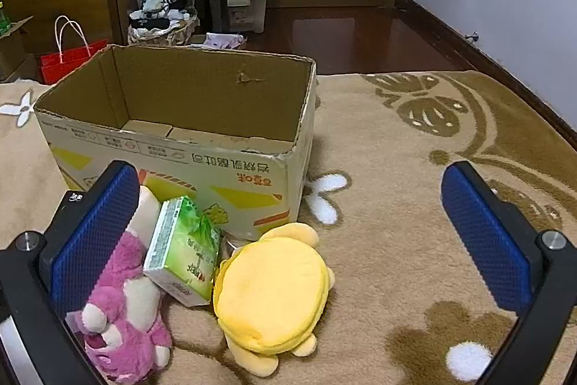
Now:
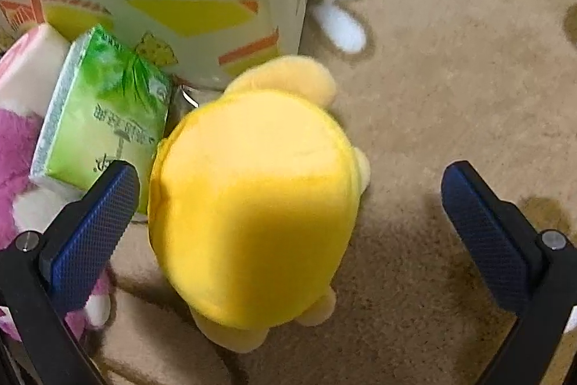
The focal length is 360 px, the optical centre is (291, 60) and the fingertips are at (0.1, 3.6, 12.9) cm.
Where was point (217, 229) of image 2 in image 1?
[257, 298]
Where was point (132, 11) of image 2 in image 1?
[211, 192]
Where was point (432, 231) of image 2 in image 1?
[374, 318]
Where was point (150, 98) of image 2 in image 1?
[211, 239]
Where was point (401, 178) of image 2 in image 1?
[355, 290]
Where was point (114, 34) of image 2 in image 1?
[195, 202]
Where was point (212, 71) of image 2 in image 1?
[248, 229]
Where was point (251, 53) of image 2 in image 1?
[273, 221]
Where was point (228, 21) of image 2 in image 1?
[265, 203]
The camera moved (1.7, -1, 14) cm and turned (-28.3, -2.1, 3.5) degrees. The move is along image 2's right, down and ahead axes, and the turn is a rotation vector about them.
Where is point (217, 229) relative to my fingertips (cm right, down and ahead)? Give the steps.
Match in image 1: (257, 298)
Lens distortion: too large to triangulate
Estimated depth: about 10.5 cm
Right of the camera: about -2.4 cm
Down from the camera: about 5.4 cm
From the fingertips = (right, down, depth) - fingertips = (-2.4, 5.4, 10.5) - (0.1, 3.6, 12.9) = (-2.5, 1.8, -2.4) cm
Between the fingers? maybe
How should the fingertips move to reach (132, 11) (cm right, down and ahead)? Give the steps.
Match in image 1: (211, 192)
Lens distortion: large, but it has little effect on this depth
Corrected for the turn = (211, 192) rotated by (28.3, 2.1, -3.5) degrees = (231, 12)
Disparity in x = 231 - 132 = 99 px
Pixels from centre = 231 - 291 = -60 px
Depth = (focal length * move right - pixels from centre * move ahead) / disparity = (360 * 1.7 - (-60) * 14) / 99 = (612 - (-840)) / 99 = 1452 / 99 = 14.7 cm
Right of the camera: about -7.0 cm
Down from the camera: about -2.1 cm
From the fingertips = (right, down, depth) - fingertips = (-7.0, -2.1, 14.7) - (0.1, 3.6, 12.9) = (-7.1, -5.7, 1.8) cm
Between the fingers? no
